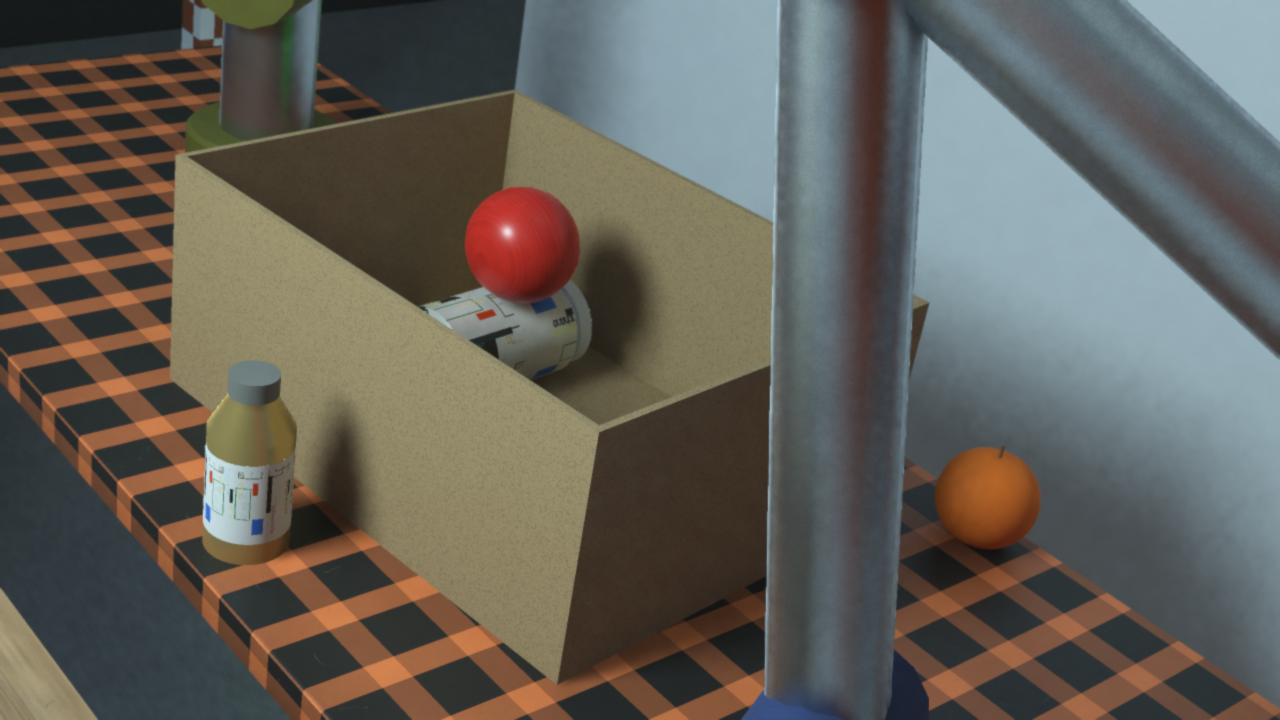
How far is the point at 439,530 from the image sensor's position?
102.0 cm

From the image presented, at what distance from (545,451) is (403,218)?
1.354 feet

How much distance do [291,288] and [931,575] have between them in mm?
455

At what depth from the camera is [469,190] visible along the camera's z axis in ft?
4.365

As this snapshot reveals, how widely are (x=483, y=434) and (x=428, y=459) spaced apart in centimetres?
5.9

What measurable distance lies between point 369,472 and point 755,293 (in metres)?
0.307

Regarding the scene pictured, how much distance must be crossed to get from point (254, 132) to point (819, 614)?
0.911 metres

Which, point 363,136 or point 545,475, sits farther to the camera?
point 363,136

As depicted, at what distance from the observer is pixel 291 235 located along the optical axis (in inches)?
41.37

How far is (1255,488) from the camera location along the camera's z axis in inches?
56.09

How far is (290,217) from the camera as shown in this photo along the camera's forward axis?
1210 millimetres

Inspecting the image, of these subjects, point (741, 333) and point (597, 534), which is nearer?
point (597, 534)

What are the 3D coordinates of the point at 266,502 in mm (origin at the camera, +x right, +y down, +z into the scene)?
(-221, 84, 1013)

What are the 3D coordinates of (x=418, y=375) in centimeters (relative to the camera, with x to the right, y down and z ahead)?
(-12.9, 0.9, 99.5)

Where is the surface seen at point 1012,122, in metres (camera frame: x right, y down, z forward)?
(0.334, -0.213, 1.538)

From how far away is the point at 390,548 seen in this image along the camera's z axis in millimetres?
1061

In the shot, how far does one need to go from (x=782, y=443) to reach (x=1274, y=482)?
0.830 m

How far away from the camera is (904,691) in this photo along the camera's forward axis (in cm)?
80.1

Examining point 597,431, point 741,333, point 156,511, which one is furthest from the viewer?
point 741,333

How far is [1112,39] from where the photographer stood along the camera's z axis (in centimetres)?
61.9

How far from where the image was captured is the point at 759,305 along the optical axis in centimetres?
119.7

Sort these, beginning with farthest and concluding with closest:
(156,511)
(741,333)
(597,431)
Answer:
(741,333), (156,511), (597,431)
